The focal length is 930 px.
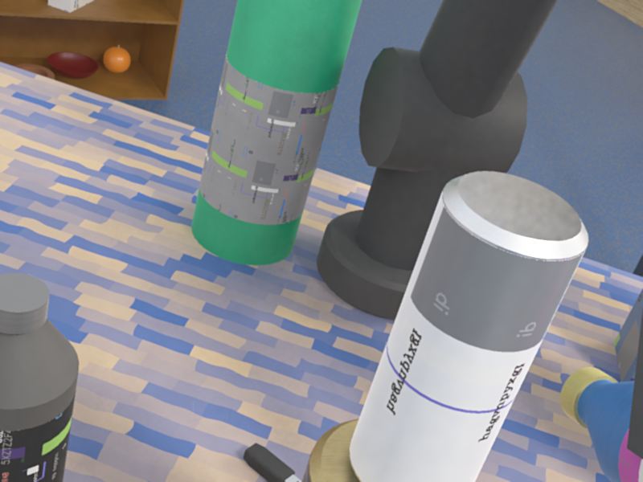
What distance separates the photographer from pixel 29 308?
0.426m

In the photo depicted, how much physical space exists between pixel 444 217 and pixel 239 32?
39.2 centimetres

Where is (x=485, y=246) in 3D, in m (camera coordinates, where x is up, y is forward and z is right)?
(-0.002, 0.305, 0.054)

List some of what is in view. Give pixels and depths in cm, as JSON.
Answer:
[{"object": "can", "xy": [467, 328], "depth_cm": 32.1}]

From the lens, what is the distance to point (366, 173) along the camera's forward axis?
239.9 cm

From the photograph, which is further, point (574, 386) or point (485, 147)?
point (485, 147)

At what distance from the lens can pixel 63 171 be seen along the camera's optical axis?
2.627 ft

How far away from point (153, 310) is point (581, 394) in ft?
1.055

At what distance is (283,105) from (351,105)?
2.094 m

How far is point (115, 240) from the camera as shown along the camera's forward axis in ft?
2.409

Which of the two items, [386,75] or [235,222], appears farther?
[235,222]

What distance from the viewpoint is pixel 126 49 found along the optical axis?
8.469ft

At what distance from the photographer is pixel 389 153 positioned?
66.4 centimetres

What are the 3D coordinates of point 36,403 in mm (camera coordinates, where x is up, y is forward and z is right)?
(-76, 436, -134)

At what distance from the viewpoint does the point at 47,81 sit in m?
0.935

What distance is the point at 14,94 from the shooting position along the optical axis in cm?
89.6

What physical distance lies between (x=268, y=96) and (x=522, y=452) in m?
0.309

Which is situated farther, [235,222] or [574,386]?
[235,222]
